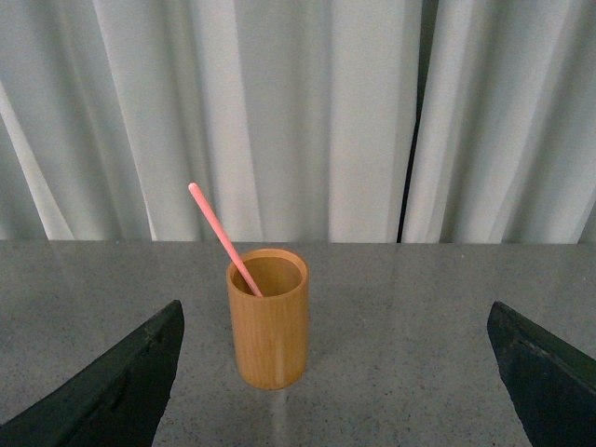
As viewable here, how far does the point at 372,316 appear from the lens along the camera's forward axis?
19.24 inches

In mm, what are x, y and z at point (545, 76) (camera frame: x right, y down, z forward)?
(328, -202, 489)

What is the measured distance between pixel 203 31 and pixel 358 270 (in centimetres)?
40.6

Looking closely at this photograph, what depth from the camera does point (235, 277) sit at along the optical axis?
1.203 feet

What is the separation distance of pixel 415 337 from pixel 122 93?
20.26 inches

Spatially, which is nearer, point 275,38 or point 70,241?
point 275,38

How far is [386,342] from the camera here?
1.468 feet

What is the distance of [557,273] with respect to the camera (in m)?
0.570

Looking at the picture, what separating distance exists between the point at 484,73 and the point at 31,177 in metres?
0.723

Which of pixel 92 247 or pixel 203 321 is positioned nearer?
pixel 203 321

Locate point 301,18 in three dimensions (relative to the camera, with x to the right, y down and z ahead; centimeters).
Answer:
(0.4, -28.0, 49.0)

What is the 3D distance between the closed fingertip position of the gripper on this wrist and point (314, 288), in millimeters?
446

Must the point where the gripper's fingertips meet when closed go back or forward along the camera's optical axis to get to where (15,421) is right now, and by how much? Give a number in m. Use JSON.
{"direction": "back", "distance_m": 0.039}

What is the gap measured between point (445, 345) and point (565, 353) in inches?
15.83

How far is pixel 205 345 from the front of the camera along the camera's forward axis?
44.5cm

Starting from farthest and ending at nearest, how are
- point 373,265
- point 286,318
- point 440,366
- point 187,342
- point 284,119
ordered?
point 373,265
point 284,119
point 187,342
point 440,366
point 286,318

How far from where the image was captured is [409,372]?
0.408 m

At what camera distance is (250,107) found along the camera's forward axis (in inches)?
20.63

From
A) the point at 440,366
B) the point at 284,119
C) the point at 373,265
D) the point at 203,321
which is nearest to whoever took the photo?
the point at 440,366

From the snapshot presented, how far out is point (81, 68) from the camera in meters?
0.564

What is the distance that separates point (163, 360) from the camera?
0.285ft

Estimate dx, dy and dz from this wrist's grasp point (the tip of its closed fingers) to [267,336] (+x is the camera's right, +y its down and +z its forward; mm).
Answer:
(-37, 79, 246)

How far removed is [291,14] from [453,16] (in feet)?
0.666

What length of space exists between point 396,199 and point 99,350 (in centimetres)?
47.5

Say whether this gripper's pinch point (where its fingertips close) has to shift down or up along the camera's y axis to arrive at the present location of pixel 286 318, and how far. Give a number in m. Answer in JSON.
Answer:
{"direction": "down", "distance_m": 0.060}

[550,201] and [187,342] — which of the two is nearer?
[187,342]

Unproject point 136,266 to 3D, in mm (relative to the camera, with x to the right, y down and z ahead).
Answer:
(-260, 62, 591)
